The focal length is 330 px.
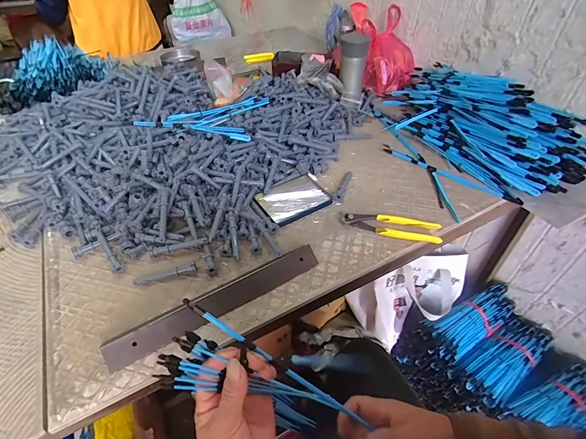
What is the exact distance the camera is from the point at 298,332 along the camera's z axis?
1154mm

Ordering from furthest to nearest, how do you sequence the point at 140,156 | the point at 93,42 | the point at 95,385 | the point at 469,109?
the point at 93,42 → the point at 469,109 → the point at 140,156 → the point at 95,385

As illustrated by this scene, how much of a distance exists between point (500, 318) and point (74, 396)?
925 mm

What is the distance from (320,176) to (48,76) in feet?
2.71

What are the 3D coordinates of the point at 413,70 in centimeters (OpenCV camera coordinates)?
(32.9, -40.9, 91.2)

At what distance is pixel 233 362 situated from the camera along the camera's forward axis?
0.31 m

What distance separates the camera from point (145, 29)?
1.77 m

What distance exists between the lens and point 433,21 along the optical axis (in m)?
0.87

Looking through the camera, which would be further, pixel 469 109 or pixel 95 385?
pixel 469 109

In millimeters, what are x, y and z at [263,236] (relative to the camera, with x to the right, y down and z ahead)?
(-51, 29, 568)

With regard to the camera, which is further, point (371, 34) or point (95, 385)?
point (371, 34)

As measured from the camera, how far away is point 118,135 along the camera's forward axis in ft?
2.39

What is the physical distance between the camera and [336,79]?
2.931 feet

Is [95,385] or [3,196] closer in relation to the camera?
[95,385]

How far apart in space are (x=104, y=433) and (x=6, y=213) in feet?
1.95

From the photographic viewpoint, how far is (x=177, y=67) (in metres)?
1.04

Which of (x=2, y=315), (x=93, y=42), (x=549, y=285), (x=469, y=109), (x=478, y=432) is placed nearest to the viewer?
(x=478, y=432)

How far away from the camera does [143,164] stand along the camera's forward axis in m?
0.63

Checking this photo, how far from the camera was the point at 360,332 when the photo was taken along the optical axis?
101.6 cm

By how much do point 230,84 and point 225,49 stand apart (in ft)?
1.68

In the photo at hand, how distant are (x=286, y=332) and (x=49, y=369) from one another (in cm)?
68.7

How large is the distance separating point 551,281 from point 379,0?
91.0 centimetres

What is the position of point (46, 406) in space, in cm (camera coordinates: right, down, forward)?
(-29.1, 22.1, 39.3)
